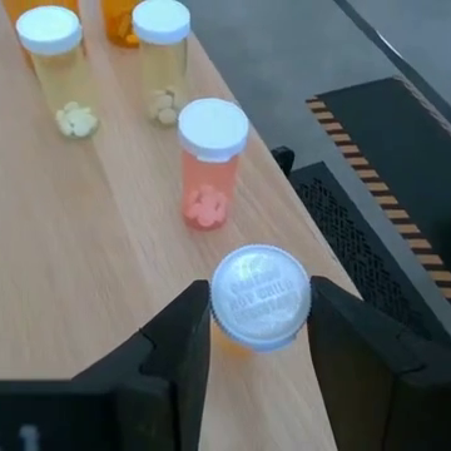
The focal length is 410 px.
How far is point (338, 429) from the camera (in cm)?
8.6
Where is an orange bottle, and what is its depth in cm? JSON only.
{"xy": [118, 26], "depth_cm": 25.8}
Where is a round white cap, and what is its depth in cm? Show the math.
Location: (259, 279)
Edges: (216, 269), (304, 322)
Size in the image = √((304 − 216)² + (322 − 269)²) = 103 px
Real size ≈ 2.6 cm
Depth = focal length × real size ÷ size in the image = 410 × 2.6 ÷ 103 = 10.3 cm
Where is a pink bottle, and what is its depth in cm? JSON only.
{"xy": [213, 120], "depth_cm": 15.4}
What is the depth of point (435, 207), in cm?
141.7
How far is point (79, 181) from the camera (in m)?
0.210
